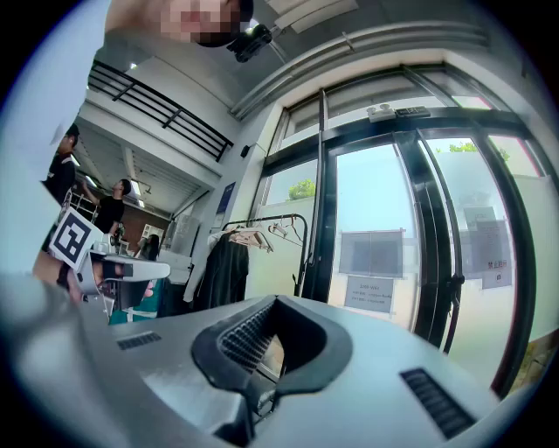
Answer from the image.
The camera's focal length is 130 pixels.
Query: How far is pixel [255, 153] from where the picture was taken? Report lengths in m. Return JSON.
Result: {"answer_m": 1.72}
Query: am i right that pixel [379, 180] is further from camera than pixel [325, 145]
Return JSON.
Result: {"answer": false}
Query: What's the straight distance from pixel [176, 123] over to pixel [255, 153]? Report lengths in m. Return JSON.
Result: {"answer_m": 1.85}
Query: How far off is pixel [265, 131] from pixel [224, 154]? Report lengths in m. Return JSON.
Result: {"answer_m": 1.16}
